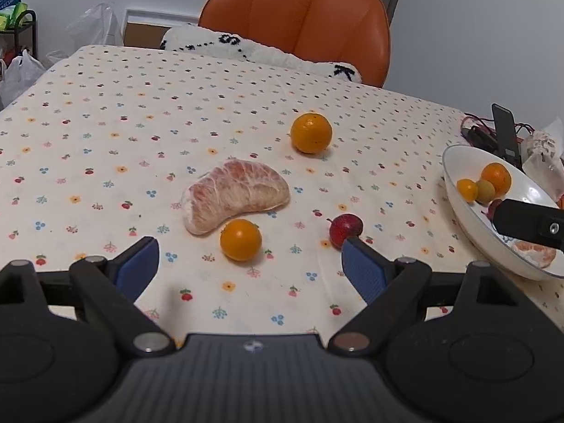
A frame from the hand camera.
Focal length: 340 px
Query: Which one is more in the foreground, the small orange at (241, 239) or the flower-dotted cloth at (81, 147)?
Result: small orange
Query: I'd like to know the distance between the flower-dotted cloth at (81, 147) and the plate at (467, 216). Give it in m. Number only.
Result: 0.329
Query: Width of the small orange at (241, 239) greater than 0.013 m? (Y/N)
Result: Y
